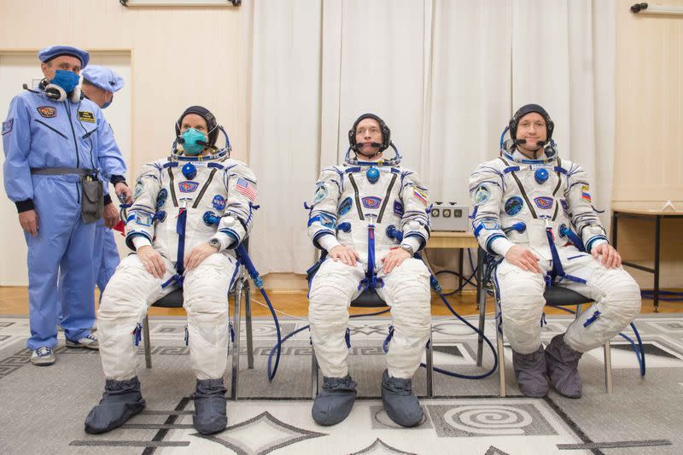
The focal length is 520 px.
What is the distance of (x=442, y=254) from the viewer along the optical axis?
446cm

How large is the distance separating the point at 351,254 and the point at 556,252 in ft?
3.09

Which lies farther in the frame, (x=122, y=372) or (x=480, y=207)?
(x=480, y=207)

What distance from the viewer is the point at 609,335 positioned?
7.20 ft

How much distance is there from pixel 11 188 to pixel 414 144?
9.40 ft

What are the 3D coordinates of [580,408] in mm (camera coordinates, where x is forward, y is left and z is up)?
(2121, -980, -743)

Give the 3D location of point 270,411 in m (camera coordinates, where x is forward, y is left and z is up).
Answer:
(2.10, 0.29, -0.75)

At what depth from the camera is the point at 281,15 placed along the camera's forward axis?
4234mm

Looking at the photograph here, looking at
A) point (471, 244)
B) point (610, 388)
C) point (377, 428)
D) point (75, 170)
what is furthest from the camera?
point (471, 244)

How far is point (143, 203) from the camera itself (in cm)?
230

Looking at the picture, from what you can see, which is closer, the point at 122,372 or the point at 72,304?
the point at 122,372

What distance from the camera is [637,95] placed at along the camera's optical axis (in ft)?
14.5

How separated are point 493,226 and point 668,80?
3156mm

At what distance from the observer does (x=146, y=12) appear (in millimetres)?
4387

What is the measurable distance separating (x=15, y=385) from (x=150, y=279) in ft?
2.99

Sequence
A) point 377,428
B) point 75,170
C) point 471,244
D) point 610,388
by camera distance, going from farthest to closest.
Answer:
point 471,244
point 75,170
point 610,388
point 377,428

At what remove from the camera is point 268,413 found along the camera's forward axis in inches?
82.0

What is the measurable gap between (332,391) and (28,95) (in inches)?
86.6

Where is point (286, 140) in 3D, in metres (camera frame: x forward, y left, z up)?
(4.30, 0.46, 0.73)

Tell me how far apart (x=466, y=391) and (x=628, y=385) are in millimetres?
769

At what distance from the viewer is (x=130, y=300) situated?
1.99 meters

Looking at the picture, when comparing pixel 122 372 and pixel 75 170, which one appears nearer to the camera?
pixel 122 372

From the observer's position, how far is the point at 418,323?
2.00 meters
